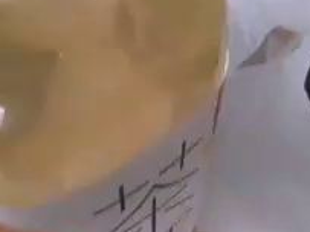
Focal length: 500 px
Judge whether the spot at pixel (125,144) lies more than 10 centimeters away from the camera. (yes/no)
No
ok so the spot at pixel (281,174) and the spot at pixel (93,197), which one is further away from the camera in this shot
The spot at pixel (281,174) lies farther out.
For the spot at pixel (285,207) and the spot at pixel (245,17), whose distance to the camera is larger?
The spot at pixel (245,17) is the farther one.
